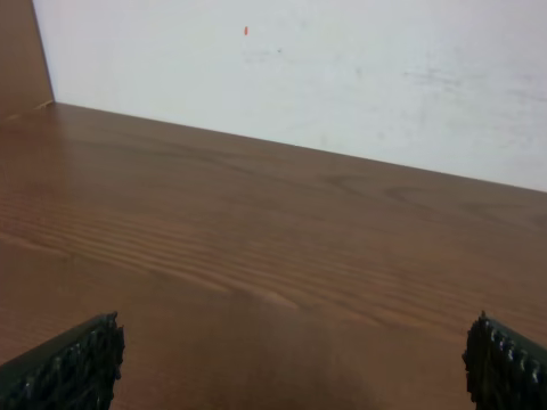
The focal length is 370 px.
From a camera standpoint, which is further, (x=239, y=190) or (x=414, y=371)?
(x=239, y=190)

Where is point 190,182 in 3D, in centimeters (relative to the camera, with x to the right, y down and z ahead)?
(-10.7, -2.9, 49.2)

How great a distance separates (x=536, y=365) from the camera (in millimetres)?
69

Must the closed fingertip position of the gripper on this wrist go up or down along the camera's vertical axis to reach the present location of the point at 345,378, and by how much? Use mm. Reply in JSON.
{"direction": "down", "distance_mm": 93}

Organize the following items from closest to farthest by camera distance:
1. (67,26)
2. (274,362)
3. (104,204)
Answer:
(274,362) < (104,204) < (67,26)

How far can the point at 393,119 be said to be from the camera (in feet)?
1.852

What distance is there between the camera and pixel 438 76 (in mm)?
520

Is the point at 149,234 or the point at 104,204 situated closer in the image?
the point at 149,234

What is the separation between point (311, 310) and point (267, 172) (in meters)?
0.258

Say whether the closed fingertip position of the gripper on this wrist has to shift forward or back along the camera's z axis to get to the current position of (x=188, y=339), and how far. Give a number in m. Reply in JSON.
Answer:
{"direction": "forward", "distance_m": 0.191}

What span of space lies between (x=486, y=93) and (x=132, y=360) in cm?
55.0

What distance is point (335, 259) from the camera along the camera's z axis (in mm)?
382

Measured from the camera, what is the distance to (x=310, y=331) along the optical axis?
30.1cm

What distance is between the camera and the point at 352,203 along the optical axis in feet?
1.577

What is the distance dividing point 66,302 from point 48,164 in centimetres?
26.6

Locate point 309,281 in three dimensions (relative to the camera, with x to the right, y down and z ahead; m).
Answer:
(0.035, 0.073, 0.350)

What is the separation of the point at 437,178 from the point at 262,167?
0.902ft

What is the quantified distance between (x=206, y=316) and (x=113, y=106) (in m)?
0.500

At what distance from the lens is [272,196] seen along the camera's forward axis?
0.478 m

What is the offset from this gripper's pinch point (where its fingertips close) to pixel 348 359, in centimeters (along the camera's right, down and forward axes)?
(5.2, 8.5, 18.6)

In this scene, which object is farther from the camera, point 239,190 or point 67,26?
point 67,26

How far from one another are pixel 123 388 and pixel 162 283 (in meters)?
0.100

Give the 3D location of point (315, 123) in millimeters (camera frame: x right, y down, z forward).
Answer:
(68, -132, 598)

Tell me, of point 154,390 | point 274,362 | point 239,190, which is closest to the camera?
point 154,390

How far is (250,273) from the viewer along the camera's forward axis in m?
0.354

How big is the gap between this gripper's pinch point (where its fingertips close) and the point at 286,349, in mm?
206

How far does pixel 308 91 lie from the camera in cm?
57.5
